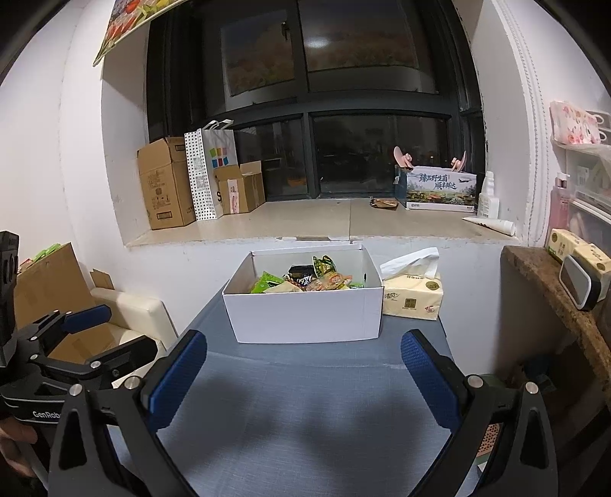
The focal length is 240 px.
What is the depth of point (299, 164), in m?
1.074
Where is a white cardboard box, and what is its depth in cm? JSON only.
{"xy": [306, 315], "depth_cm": 41.2}
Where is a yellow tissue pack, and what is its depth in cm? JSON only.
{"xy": [412, 298], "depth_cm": 44.2}
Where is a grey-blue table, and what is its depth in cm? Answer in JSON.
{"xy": [306, 413], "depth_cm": 30.3}
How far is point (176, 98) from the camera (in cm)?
95.3
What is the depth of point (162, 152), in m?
0.767
